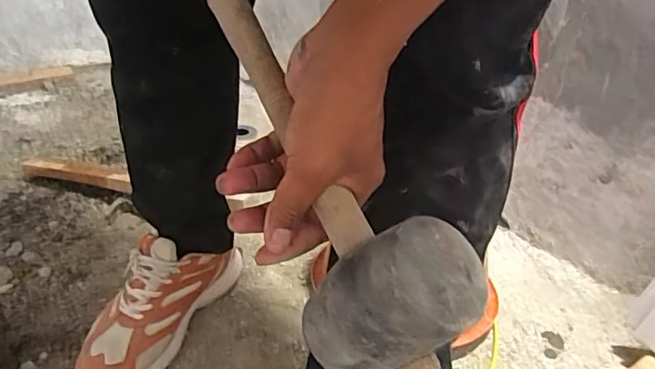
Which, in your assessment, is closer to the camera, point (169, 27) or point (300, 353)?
point (169, 27)

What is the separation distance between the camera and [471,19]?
0.347 metres

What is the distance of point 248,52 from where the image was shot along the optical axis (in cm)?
36.1

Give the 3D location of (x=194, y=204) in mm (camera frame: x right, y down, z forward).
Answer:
(-162, 24, 631)

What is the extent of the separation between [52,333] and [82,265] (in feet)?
0.482

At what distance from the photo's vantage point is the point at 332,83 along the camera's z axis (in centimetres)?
29.7

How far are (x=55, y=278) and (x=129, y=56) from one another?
0.440 m

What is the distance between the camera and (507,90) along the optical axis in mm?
372

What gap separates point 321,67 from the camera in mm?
302

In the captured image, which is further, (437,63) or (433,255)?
(437,63)

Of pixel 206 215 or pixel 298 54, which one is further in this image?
pixel 206 215

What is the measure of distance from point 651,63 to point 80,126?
46.70 inches

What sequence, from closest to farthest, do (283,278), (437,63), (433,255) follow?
(433,255) → (437,63) → (283,278)

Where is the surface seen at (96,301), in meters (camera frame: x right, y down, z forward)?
(-0.334, 0.170, 0.745)

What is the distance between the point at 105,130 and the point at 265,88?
1044 millimetres

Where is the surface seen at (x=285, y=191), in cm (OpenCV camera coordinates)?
(-2.6, 0.4, 31.5)

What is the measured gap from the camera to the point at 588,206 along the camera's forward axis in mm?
849

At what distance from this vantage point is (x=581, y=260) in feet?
2.861

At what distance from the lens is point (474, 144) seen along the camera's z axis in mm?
387

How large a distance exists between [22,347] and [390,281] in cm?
61.2

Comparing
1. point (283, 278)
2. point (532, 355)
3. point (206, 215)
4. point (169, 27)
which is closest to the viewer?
point (169, 27)

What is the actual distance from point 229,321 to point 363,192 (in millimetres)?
466

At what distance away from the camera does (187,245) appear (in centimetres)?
65.6
